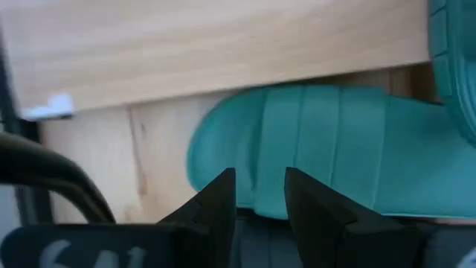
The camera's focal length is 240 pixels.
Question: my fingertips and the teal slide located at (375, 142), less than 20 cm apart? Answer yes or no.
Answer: yes

